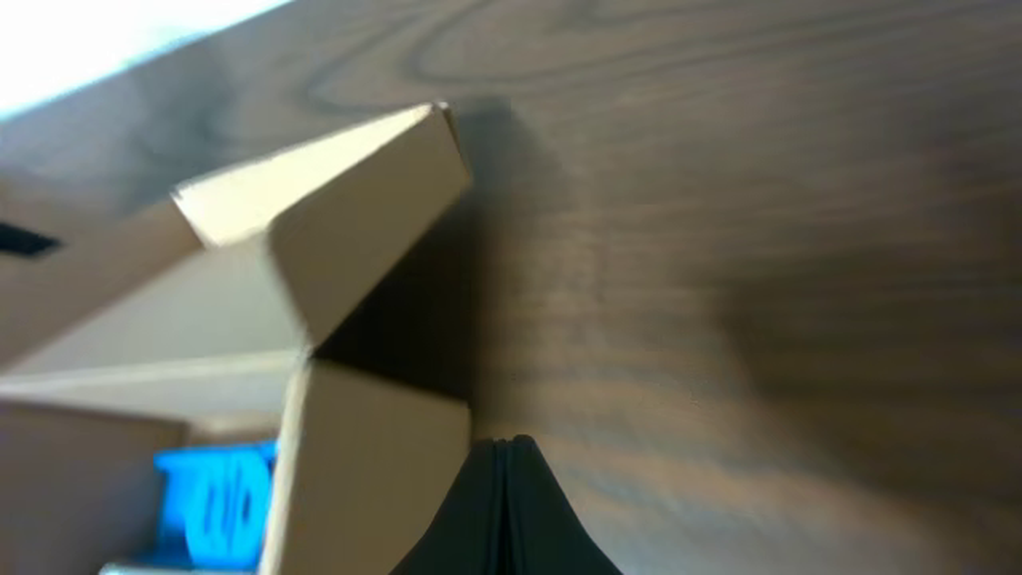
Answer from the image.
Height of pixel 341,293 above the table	88 millimeters
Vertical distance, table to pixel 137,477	28 millimeters
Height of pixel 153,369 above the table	92 millimeters
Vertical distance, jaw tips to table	112 millimeters
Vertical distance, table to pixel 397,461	55 millimeters
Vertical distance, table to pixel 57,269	85 millimeters
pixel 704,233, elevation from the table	0 millimeters
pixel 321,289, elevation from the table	97 millimeters
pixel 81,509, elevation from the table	49 millimeters
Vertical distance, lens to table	203 millimeters
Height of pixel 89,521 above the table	44 millimeters
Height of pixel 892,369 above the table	0 millimeters
